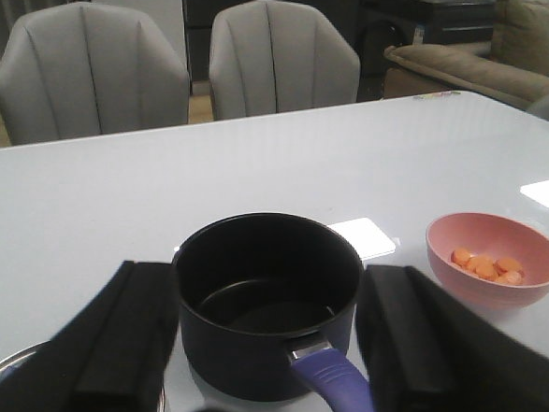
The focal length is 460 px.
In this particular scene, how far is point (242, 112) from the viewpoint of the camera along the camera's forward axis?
1.37 metres

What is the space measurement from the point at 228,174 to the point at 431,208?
31.6cm

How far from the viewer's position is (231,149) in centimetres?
82.9

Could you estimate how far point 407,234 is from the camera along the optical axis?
2.000 feet

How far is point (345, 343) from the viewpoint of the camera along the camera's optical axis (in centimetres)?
39.2

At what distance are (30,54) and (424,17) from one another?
5.192 ft

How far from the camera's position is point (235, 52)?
1325mm

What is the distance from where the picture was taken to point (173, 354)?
0.43 meters

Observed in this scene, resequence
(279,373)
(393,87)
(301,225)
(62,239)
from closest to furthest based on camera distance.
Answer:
(279,373) < (301,225) < (62,239) < (393,87)

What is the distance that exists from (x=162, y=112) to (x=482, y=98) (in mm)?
834

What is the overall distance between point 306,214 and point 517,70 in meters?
1.21

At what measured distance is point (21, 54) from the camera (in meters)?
1.12

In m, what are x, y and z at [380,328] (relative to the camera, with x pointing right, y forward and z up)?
(0.021, 0.094, -0.025)

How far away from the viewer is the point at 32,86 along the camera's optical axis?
3.759 ft

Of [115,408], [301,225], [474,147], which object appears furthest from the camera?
[474,147]

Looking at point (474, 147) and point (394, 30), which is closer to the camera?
point (474, 147)

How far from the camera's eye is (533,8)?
1782 mm

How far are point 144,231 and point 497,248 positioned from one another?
431mm

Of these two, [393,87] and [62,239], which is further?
[393,87]

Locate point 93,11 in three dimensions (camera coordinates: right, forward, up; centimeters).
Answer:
(-49.1, 123.1, 53.0)

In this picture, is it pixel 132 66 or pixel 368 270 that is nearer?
pixel 368 270

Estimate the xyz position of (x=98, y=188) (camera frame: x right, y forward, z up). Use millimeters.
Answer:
(-268, 697, 27)

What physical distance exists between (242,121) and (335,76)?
1.852ft
